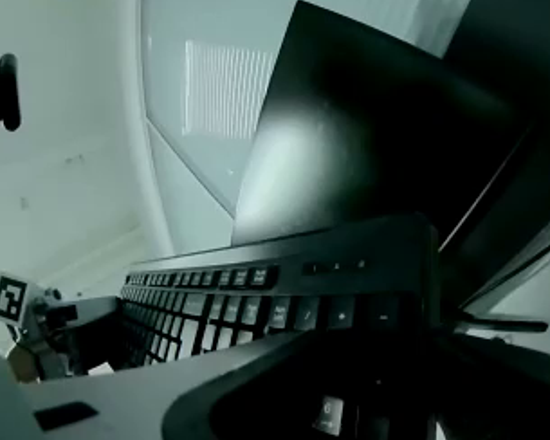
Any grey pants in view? no
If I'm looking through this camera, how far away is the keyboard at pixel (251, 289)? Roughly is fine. 143 mm
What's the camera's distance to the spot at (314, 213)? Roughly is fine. 414 mm
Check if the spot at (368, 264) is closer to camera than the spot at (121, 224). yes
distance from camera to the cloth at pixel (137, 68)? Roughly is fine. I can't find the cloth in this picture.
